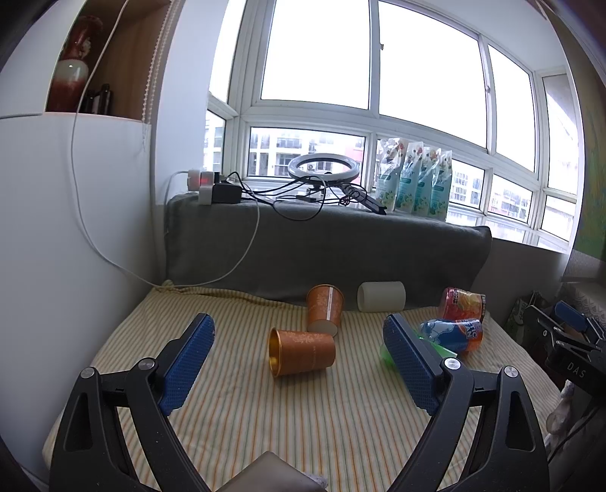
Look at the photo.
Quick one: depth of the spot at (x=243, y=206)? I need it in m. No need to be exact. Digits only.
0.48
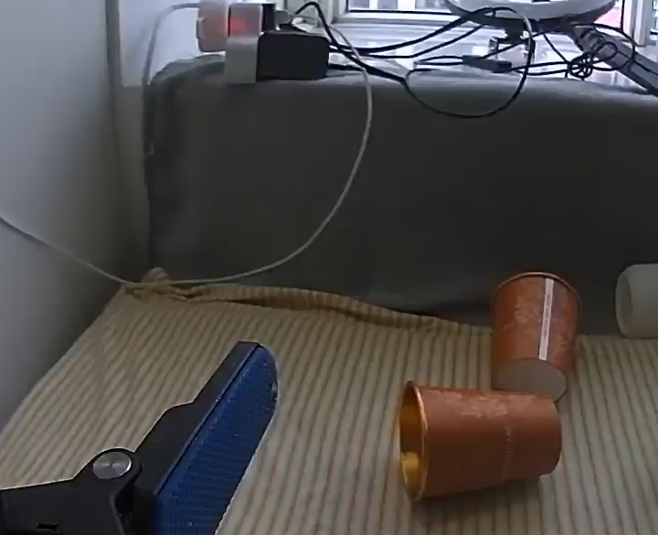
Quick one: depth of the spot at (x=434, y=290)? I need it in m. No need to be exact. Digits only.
0.52
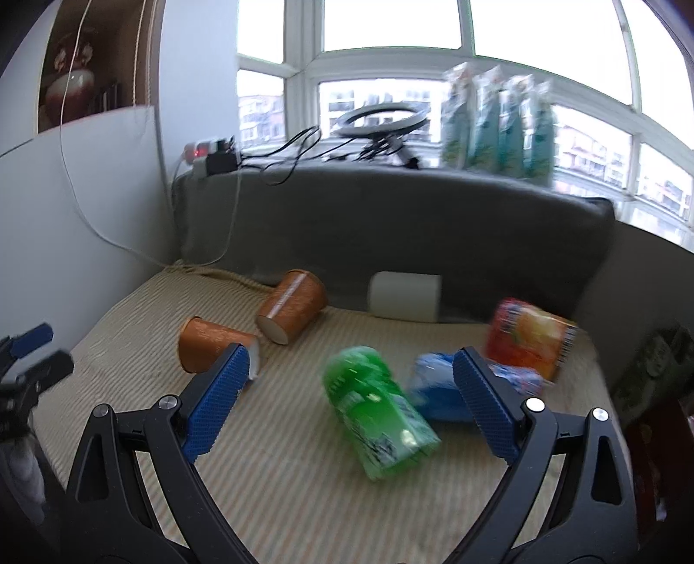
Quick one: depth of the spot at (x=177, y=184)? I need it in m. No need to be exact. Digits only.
0.48
